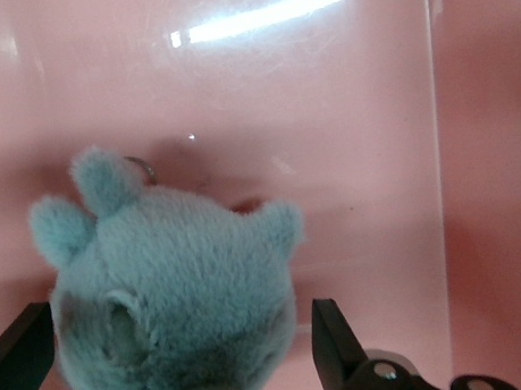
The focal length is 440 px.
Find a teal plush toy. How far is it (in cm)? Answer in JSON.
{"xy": [171, 299], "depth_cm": 13.5}
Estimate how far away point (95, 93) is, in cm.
18.8
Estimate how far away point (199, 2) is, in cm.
18.2
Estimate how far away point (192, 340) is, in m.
0.132
